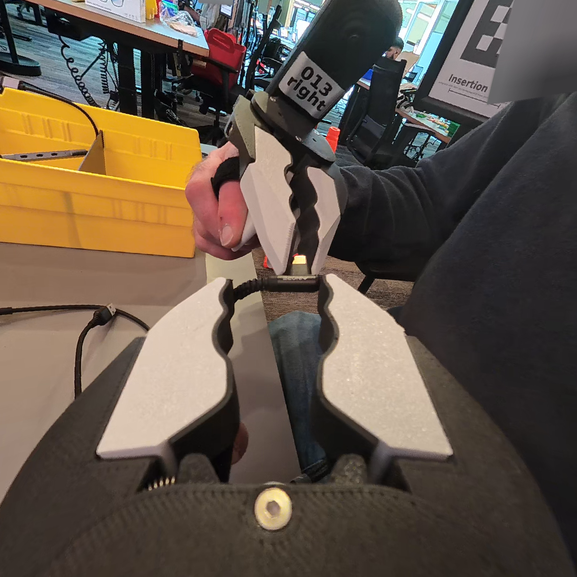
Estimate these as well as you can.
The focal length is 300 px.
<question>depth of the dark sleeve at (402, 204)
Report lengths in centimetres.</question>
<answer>38.2</answer>
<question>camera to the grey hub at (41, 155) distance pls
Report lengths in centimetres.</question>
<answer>37.8</answer>
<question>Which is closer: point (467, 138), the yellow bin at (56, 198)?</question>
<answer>yellow bin at (56, 198)</answer>
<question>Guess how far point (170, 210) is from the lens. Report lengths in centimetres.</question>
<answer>33.7</answer>
